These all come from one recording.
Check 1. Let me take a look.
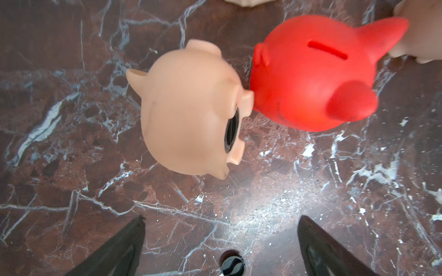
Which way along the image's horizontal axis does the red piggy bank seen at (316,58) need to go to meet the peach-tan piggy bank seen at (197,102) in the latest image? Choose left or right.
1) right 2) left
2
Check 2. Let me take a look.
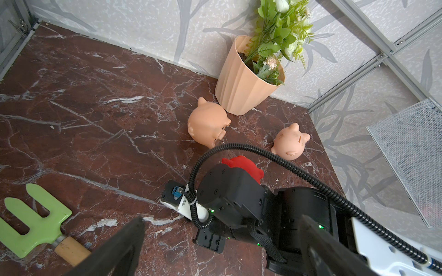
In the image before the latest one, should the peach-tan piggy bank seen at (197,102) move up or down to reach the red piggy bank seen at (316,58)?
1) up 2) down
1
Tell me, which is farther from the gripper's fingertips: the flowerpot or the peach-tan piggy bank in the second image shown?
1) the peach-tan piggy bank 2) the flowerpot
2
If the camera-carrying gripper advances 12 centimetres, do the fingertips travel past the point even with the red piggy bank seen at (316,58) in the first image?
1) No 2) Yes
2
